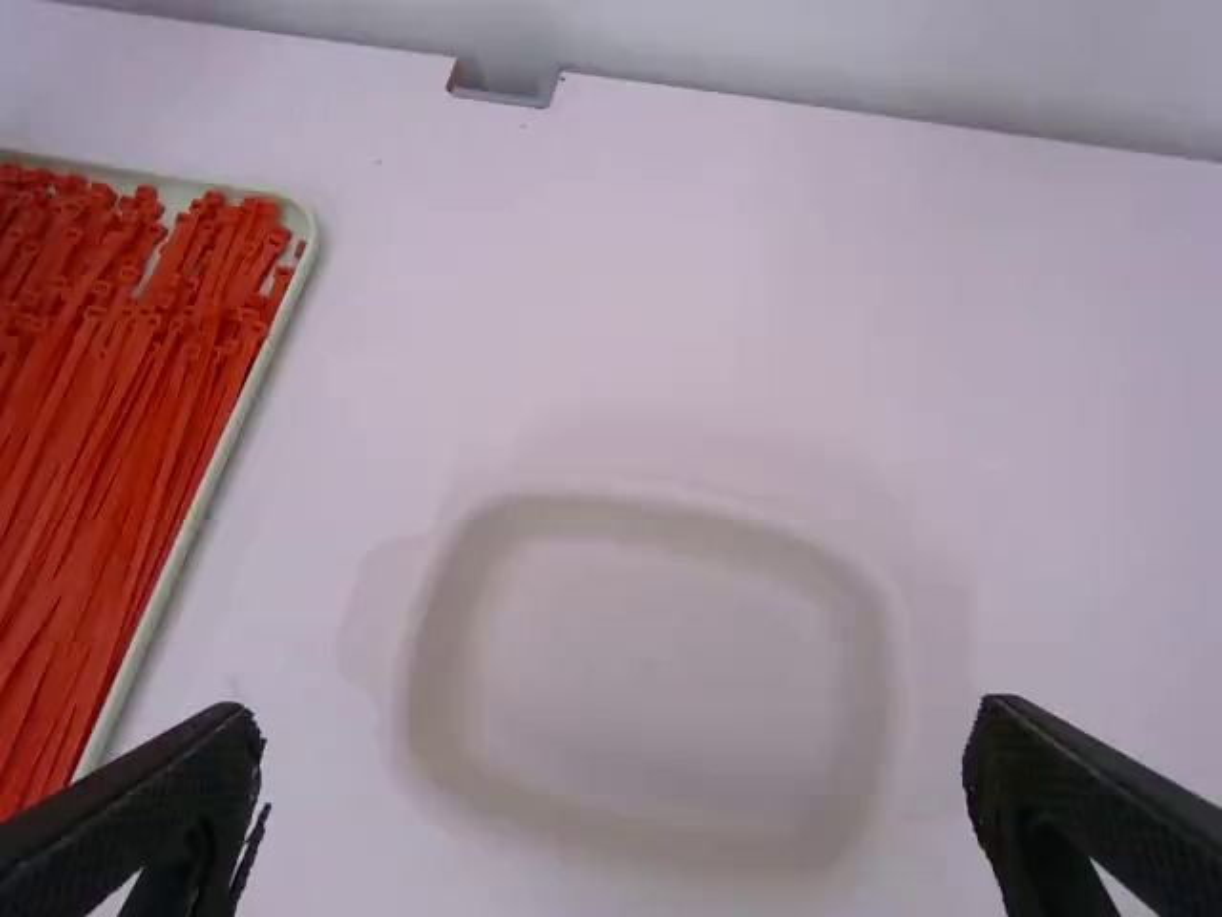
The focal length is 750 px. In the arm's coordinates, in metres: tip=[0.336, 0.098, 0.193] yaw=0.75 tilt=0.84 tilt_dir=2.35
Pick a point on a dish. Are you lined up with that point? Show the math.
Dish: at (650, 669)
Where the gripper would land if lowered vertically: (639, 764)
Gap right in the image ≈ 0.006 m
Gap up in the image ≈ 0.038 m
Image right, in the arm's axes = (cos(yaw), sin(yaw)) = (cos(0.75), sin(0.75)) = (0.732, 0.682)
Image up, in the arm's axes = (-sin(yaw), cos(yaw)) = (-0.682, 0.732)
Move = gap right × image right + gap up × image up = 0.006 × (0.732, 0.682) + 0.038 × (-0.682, 0.732) = (-0.022, 0.032) m
Goal = tip + move = (0.336, 0.098) + (-0.022, 0.032) = (0.314, 0.130) m
Distance to move = √((-0.022)² + 0.032²) = 0.039 m
Lined up (within 0.02 m)? 0.039 ≥ 0.02, so no
